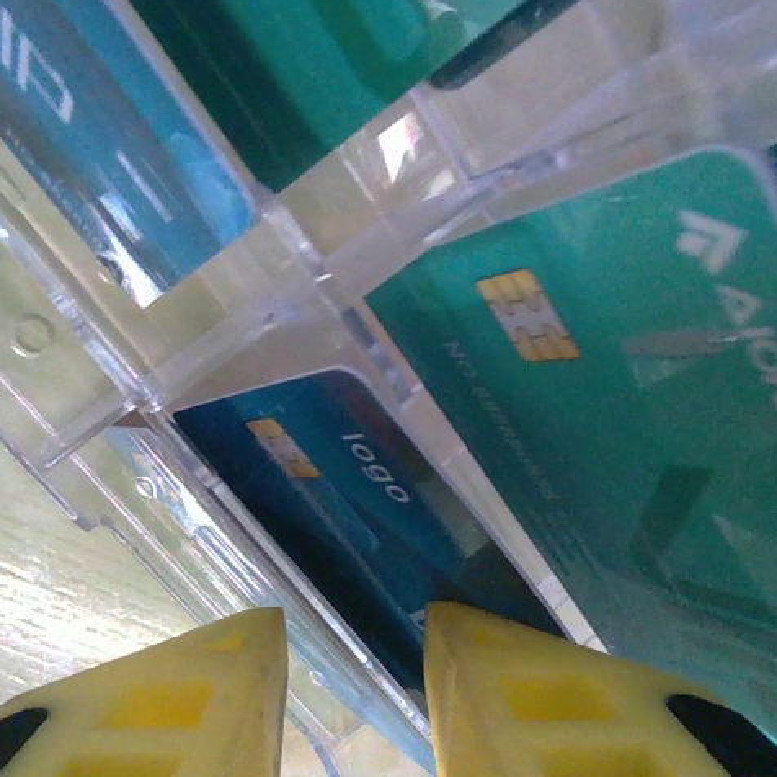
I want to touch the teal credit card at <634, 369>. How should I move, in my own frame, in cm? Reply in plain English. Expressed in the hand's own frame, the displacement to the teal credit card at <634, 369> is 2.6 cm right, 4.8 cm up and 1.3 cm back.
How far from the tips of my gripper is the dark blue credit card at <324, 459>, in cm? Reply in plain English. Measured at the fingertips, my distance to the dark blue credit card at <324, 459> is 2.9 cm.
